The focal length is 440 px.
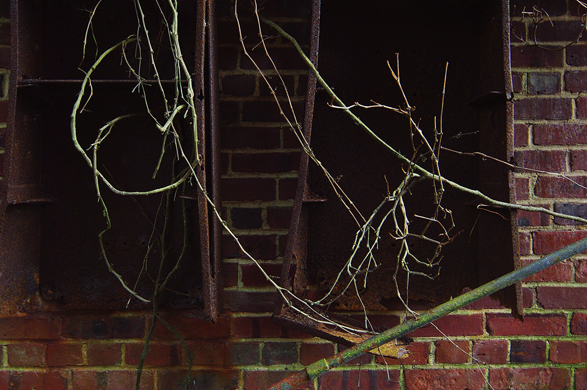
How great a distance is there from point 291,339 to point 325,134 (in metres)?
0.78

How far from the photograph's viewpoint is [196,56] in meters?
1.22

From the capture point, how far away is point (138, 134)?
151 centimetres

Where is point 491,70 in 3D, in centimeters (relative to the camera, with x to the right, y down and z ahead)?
(64, -40, 144)

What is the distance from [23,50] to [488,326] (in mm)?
1878

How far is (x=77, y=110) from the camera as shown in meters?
1.41

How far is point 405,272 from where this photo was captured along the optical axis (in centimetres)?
159

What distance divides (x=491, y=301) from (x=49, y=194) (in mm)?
1661

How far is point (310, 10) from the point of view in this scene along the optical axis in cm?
129

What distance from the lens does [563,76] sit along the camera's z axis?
1690 mm

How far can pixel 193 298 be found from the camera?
1.54 metres

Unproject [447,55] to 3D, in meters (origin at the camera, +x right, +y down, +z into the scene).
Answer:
(0.53, -0.49, 1.55)

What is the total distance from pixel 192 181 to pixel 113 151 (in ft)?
1.17

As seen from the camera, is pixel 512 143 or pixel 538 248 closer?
pixel 512 143

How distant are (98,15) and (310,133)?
2.86 feet

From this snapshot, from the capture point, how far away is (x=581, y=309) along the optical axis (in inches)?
68.8

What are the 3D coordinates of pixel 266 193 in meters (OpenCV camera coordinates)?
(-0.10, -0.01, 1.64)

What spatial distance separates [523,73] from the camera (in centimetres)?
168

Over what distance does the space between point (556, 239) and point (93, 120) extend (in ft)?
5.71

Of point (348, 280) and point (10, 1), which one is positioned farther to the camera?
point (348, 280)
